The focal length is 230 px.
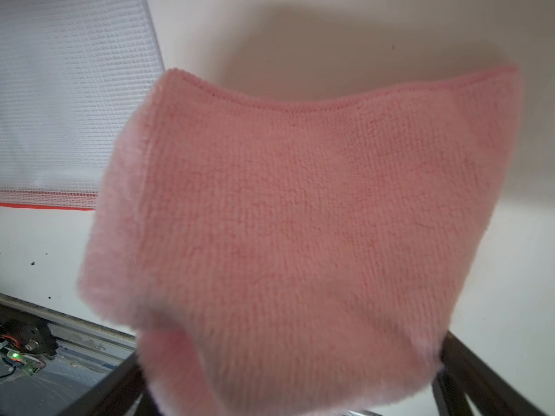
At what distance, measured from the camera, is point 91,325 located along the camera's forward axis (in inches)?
12.21

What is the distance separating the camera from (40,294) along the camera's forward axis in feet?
0.979

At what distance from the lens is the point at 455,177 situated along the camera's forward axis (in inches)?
3.55

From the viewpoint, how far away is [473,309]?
0.146 m

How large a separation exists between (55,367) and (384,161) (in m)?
0.518

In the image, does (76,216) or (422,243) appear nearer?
(422,243)

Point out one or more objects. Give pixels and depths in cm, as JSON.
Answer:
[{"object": "cloth", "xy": [306, 215], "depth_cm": 8.1}]

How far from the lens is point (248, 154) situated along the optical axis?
8.5 centimetres

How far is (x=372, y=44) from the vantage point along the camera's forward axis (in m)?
0.107

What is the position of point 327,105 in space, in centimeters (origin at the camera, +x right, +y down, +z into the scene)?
(2.3, -4.4, 10.4)

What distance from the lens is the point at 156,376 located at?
2.94 inches

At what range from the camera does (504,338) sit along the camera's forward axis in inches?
5.85

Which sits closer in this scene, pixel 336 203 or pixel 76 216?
pixel 336 203

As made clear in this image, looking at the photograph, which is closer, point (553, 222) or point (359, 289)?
point (359, 289)

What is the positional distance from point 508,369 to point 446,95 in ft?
0.638

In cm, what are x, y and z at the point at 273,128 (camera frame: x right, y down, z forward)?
(-0.1, -3.1, 9.8)

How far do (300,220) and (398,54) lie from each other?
0.299ft

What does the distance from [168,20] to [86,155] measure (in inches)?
4.44
